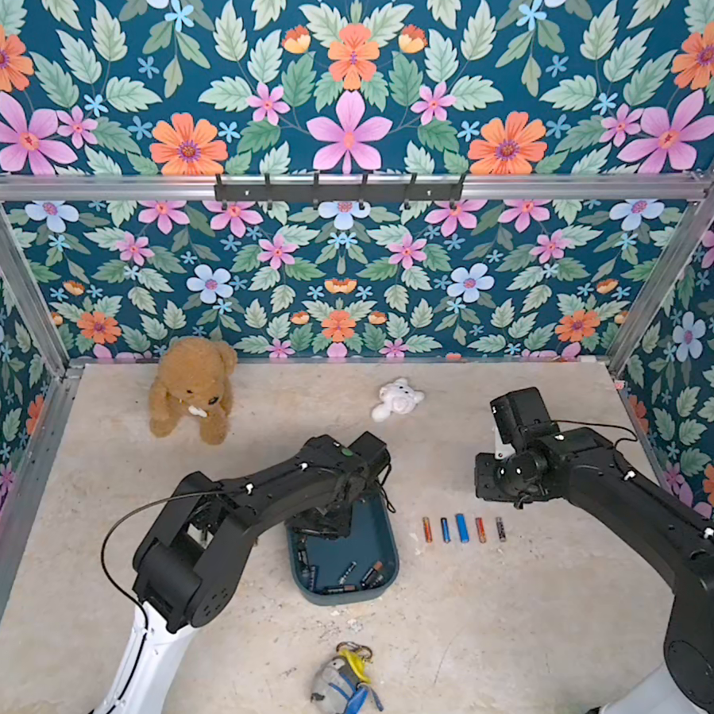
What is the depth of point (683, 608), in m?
0.477
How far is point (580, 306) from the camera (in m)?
1.166
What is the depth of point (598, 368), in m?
1.237
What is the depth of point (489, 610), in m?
0.900
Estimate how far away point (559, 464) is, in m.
0.632
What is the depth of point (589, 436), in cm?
66.0
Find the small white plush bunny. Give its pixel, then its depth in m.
(396, 396), 1.127 m
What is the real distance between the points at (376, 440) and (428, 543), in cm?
24.5
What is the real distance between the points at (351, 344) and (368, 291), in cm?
14.0
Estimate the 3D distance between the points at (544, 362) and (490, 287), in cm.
24.1
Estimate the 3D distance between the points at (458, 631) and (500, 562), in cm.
14.1
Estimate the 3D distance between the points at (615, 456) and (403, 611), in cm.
41.9
